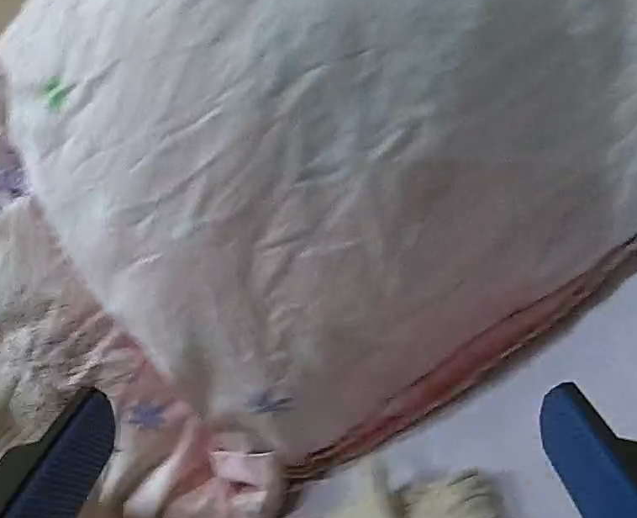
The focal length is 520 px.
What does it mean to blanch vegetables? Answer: It means briefly boiling them and then cooling them quickly in ice water.
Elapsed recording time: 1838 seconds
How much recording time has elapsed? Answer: The elapsed recording time is 1838 seconds.
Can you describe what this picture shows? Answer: A gripper's two blue fingers appear at the lower edges of a close view of a large, wrinkled white pillow-like item with a pink edge, with other soft fabrics around it.
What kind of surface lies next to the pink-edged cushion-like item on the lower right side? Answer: A smooth, pale bluish-white surface lies next to it.
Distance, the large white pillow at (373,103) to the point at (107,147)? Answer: About 133 millimetres.
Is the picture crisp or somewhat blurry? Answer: The picture is somewhat blurry, with soft detail.
